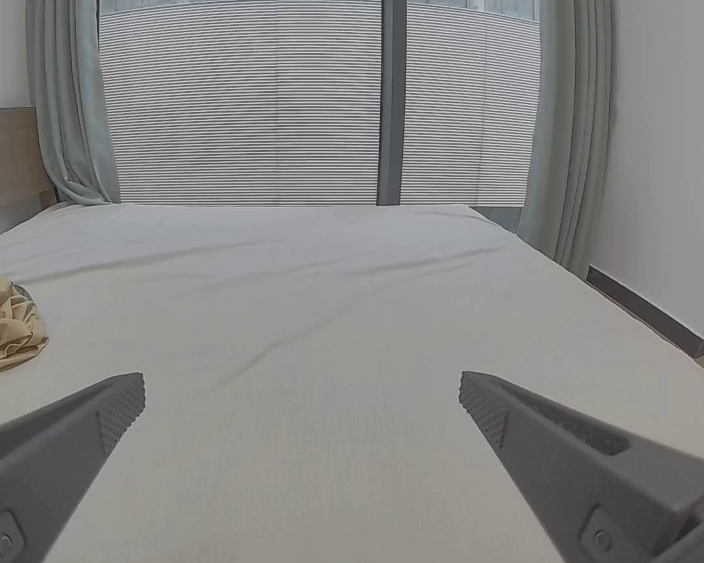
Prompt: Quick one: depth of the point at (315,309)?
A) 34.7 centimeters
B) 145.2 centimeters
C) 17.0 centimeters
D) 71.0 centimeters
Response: D

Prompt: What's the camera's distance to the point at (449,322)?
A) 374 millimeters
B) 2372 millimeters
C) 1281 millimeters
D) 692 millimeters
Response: D

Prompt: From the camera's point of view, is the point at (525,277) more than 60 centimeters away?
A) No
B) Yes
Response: B

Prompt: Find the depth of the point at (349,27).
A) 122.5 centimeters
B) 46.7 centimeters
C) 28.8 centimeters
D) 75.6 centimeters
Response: A

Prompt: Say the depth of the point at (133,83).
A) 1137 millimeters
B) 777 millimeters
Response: A

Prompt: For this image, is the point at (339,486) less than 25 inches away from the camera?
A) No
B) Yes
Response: B

